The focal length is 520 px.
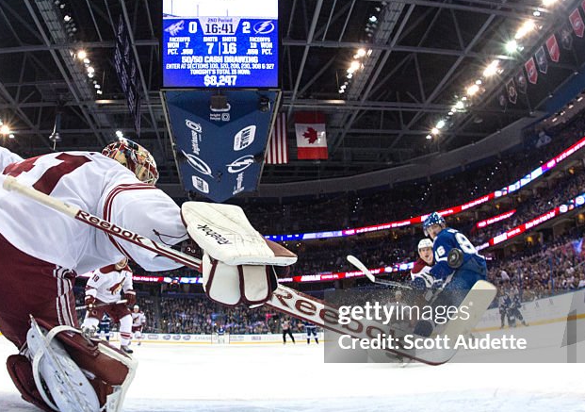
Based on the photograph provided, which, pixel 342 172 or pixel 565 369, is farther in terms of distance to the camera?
pixel 342 172

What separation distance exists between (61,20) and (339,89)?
7.94 meters

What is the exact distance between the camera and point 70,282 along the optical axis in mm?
1793

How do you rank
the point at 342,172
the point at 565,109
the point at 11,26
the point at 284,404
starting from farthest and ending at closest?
the point at 342,172, the point at 565,109, the point at 11,26, the point at 284,404

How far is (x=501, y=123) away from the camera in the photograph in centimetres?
2189

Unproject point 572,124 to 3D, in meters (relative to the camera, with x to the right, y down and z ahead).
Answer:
(9.99, -2.92, 20.12)

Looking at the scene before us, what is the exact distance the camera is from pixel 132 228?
144 cm

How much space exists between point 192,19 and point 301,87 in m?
9.15

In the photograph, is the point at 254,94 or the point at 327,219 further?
the point at 327,219

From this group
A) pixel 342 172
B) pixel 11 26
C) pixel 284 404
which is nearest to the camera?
pixel 284 404

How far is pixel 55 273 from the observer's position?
1.69 m

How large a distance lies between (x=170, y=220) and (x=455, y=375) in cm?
235

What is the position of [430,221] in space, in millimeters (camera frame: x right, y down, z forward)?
(1394, 159, 5549)

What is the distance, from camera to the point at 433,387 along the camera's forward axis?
2547mm

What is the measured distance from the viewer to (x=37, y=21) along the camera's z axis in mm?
11002

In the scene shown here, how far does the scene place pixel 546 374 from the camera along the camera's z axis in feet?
9.21

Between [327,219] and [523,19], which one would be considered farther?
[327,219]

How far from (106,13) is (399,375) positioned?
1154 centimetres

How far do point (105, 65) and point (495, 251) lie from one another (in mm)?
19496

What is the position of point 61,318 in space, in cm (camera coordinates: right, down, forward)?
(-79, 38, 167)

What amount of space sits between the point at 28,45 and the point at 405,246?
19282 mm

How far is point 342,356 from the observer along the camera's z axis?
234 inches

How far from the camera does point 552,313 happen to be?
1044cm
